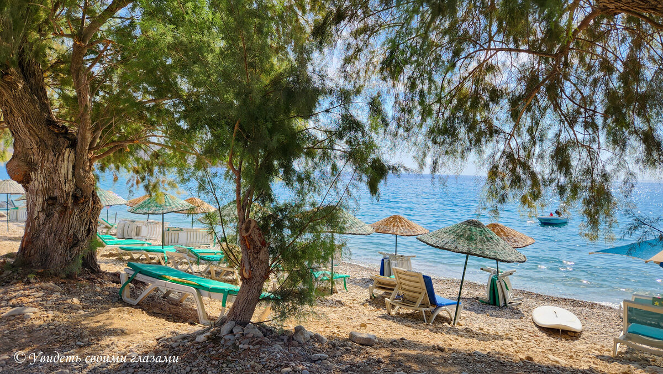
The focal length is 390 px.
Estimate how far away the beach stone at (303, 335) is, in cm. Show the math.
Edges: (292, 335), (312, 335)
Actual span ≈ 19.6 cm
Apparent span = 312 - 292 = 20 px
Distance from the camera = focal length × actual span / apparent span = 390 × 19.6 / 20 = 382.2 cm
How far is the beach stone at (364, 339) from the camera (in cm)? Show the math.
Edges: (348, 336), (376, 341)
Actual span ≈ 30.7 cm
Apparent span = √((376 - 348)² + (341 - 336)²) = 28 px
Distance from the camera = focal length × actual span / apparent span = 390 × 30.7 / 28 = 427.6 cm
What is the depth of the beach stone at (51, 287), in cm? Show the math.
Edges: (39, 285), (62, 289)
Actual span ≈ 32.2 cm
Apparent span = √((62 - 39)² + (289 - 285)²) = 23 px
Distance from the camera = focal length × actual span / apparent span = 390 × 32.2 / 23 = 546.0 cm
